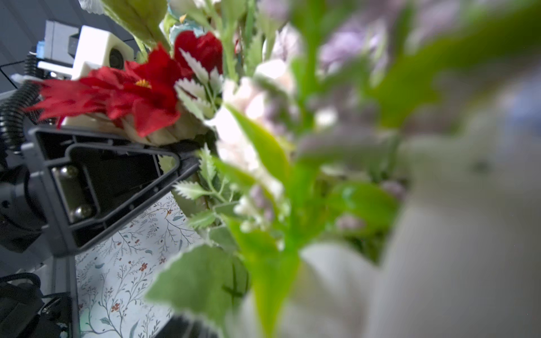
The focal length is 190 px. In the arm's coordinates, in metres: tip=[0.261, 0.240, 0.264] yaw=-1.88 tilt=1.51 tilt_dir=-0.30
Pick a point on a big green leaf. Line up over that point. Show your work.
Big green leaf: pixel (203, 283)
Going straight down, the gripper lands: below the picture
Error right in the picture ≈ -0.017 m
Error up in the picture ≈ -0.014 m, after correcting for the viewing angle (in raw pixels, the point is above the landing spot)
Picture right, in the arm's axes = (cos(yaw), sin(yaw)) = (cos(-1.88), sin(-1.88)) = (-0.304, -0.953)
Picture up, in the arm's axes = (-sin(yaw), cos(yaw)) = (0.953, -0.304)
Move = error right * picture right + error up * picture up = -0.017 * (-0.304, -0.953) + (-0.014) * (0.953, -0.304) = (-0.008, 0.020) m
New position = tip + move = (0.261, 0.240) + (-0.008, 0.020) = (0.253, 0.260) m
Length of the move = sqrt((-0.008)^2 + 0.020^2) = 0.022 m
Lined up before the move (within 0.02 m)? 0.022 >= 0.02, so no
